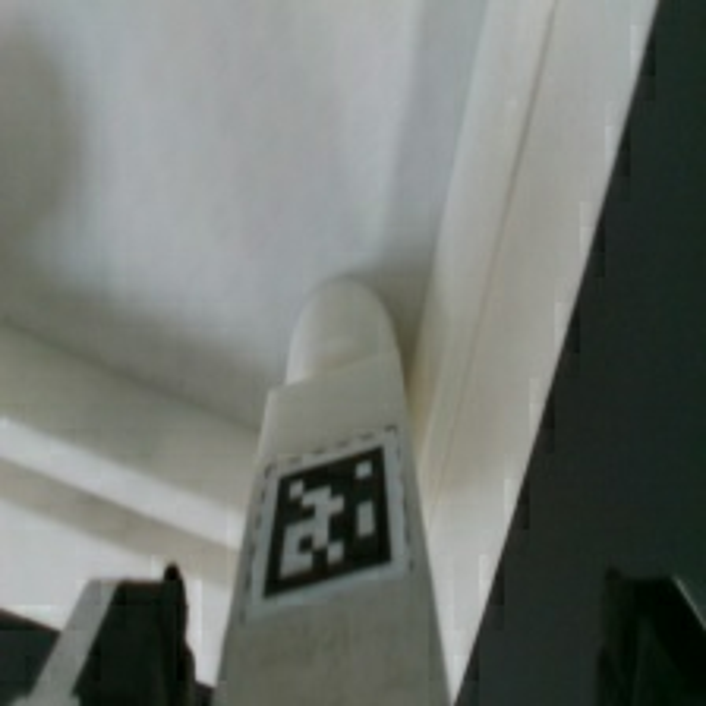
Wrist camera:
Query: The spot at (272, 609) further away than the spot at (389, 364)?
Result: no
Query: is the spot at (537, 45) further away than 20 centimetres from cam
Result: no
Query: What's the camera's distance to the spot at (196, 146)? Answer in cm. Answer in a sentence.
Result: The picture puts the spot at (196, 146) at a depth of 13.4 centimetres.
Query: The spot at (20, 474) from the spot at (389, 364), distance? Answer in cm. Answer in a sentence.
Result: The vector from the spot at (20, 474) to the spot at (389, 364) has a length of 10.0 centimetres.
Query: What distance is there between the spot at (219, 556) and the spot at (237, 445)? Answer in cm. Answer in a sentence.
Result: A string stretched from the spot at (219, 556) to the spot at (237, 445) would measure 1.9 centimetres.
